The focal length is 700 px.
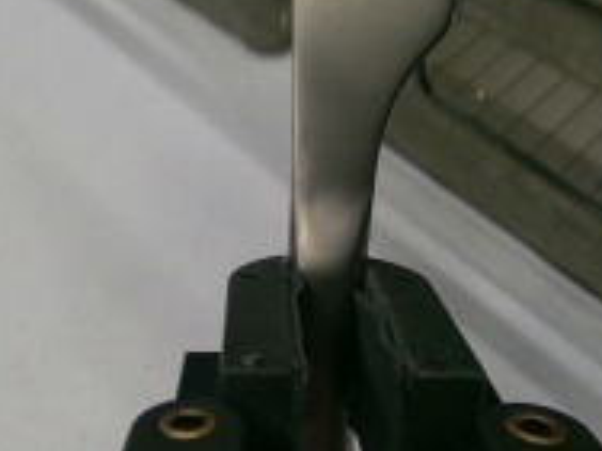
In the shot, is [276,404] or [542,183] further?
[542,183]

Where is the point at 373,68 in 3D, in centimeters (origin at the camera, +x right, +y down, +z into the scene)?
(0.9, -2.0, 9.2)

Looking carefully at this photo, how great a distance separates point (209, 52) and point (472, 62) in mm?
87

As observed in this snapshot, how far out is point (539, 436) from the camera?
7.0 centimetres

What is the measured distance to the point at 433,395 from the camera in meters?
0.072

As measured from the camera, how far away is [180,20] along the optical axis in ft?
0.813

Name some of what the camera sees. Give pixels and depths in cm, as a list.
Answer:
- utensil (357, 55): 9.1 cm

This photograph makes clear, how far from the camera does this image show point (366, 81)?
3.63 inches

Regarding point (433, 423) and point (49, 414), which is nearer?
point (433, 423)

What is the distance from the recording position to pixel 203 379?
0.084 m

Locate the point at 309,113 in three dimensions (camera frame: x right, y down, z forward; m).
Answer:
(0.001, -0.015, 0.093)

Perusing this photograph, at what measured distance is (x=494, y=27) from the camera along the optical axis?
15.1cm

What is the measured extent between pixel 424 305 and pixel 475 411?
0.72 inches

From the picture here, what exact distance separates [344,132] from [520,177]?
0.095 m

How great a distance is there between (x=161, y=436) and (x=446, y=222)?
0.480 ft

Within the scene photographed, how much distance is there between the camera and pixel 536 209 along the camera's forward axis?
0.180m

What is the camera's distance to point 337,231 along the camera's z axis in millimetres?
96

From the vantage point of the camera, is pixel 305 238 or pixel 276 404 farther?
pixel 305 238
